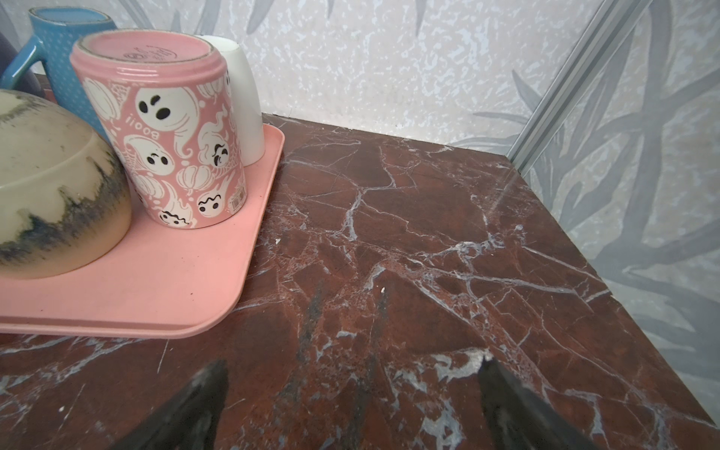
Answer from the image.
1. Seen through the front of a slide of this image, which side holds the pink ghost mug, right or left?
left
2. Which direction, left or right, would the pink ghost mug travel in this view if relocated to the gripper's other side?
right
